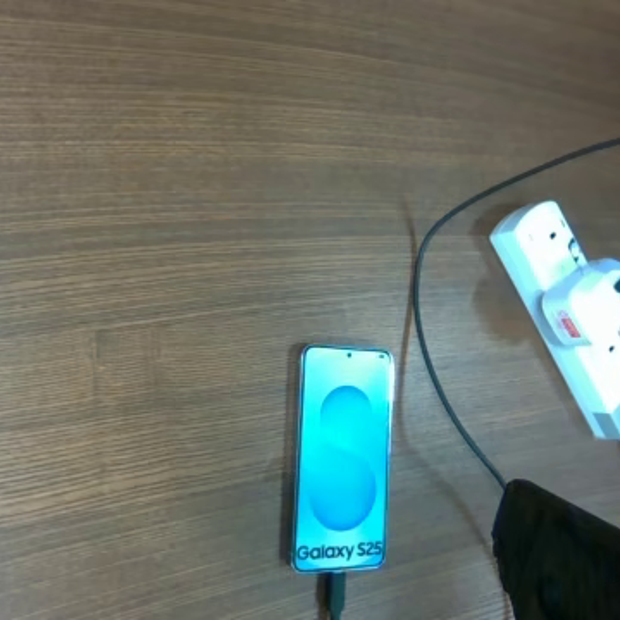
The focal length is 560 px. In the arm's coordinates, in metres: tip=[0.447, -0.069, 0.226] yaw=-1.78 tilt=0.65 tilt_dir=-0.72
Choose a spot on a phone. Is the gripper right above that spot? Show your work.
Phone: pixel (347, 376)
Spot straight below the gripper: (82, 409)
Offset right in the picture: about 0.169 m
Offset up in the picture: about 0.019 m
Picture right, in the arm's axes = (cos(yaw), sin(yaw)) = (cos(-1.78), sin(-1.78)) = (-0.208, -0.978)
Picture up, in the arm's axes = (-sin(yaw), cos(yaw)) = (0.978, -0.208)
Move = offset right * picture right + offset up * picture up = 0.169 * (-0.208, -0.978) + 0.019 * (0.978, -0.208) = (-0.017, -0.169) m
New position = tip + move = (0.447, -0.069) + (-0.017, -0.169) = (0.430, -0.238) m
Distance to move = sqrt((-0.017)^2 + (-0.169)^2) = 0.170 m
Lined up (within 0.02 m)? 0.170 >= 0.02, so no
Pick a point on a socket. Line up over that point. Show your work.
Socket: pixel (534, 241)
Spot straight below the gripper: (82, 409)
Offset right in the picture: about 0.327 m
Offset up in the picture: about 0.122 m
Picture right, in the arm's axes = (cos(yaw), sin(yaw)) = (cos(-1.78), sin(-1.78)) = (-0.208, -0.978)
Picture up, in the arm's axes = (-sin(yaw), cos(yaw)) = (0.978, -0.208)
Move = offset right * picture right + offset up * picture up = 0.327 * (-0.208, -0.978) + 0.122 * (0.978, -0.208) = (0.051, -0.345) m
New position = tip + move = (0.447, -0.069) + (0.051, -0.345) = (0.498, -0.414) m
Distance to move = sqrt(0.051^2 + (-0.345)^2) = 0.349 m
Already lined up (within 0.02 m)? 0.349 >= 0.02, so no
